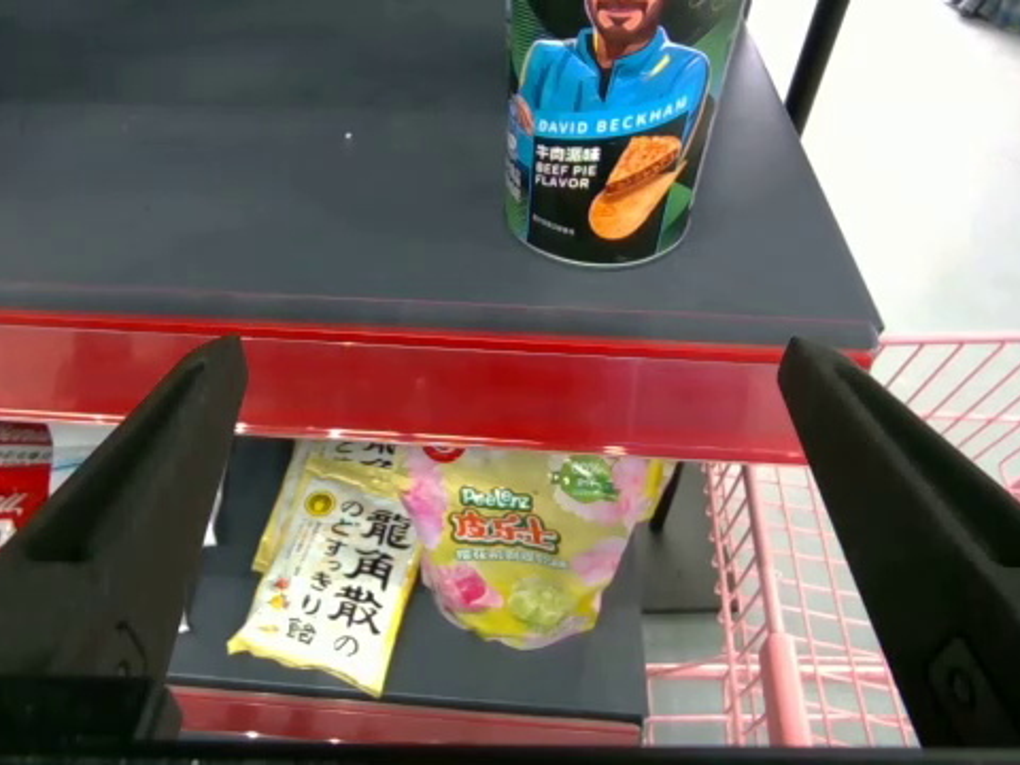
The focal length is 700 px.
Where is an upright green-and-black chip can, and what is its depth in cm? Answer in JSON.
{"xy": [615, 128], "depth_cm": 19.8}
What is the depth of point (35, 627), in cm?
6.8
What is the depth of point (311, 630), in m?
0.56
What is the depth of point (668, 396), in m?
0.22
